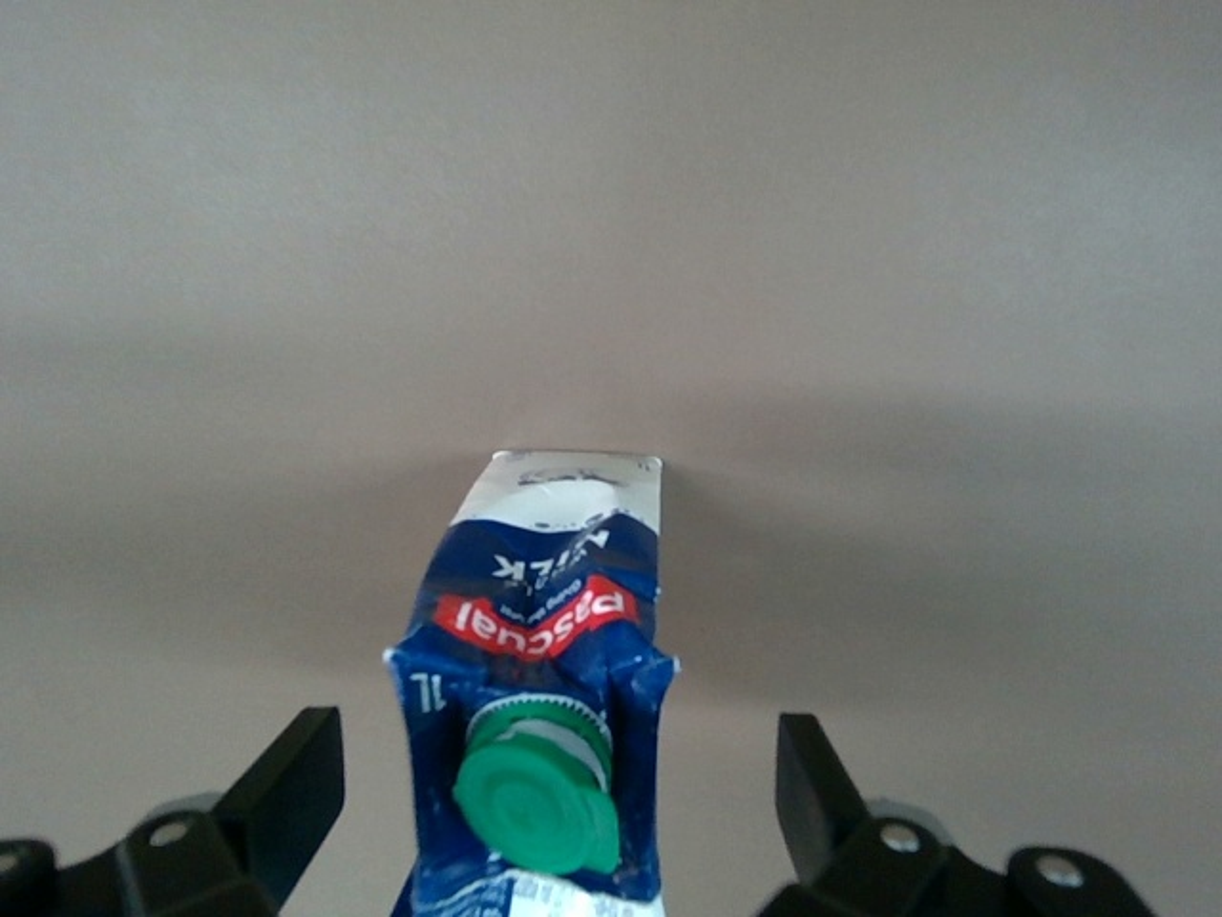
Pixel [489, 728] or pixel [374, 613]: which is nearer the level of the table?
Pixel [374, 613]
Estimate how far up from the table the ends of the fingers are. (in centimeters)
Approx. 17.6 centimeters
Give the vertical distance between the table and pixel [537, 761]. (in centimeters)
Approx. 19.9 centimeters
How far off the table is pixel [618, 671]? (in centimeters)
Approx. 17.9 centimeters
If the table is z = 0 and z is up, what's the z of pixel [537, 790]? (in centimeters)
Approx. 19.9 centimeters
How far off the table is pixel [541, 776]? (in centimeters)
Approx. 19.9 centimeters
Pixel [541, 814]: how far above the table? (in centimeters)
Approx. 19.9 centimeters
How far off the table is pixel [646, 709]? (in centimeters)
Approx. 17.9 centimeters
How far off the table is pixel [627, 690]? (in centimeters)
Approx. 17.9 centimeters
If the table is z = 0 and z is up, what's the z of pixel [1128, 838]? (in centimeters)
Approx. 0.0 centimeters
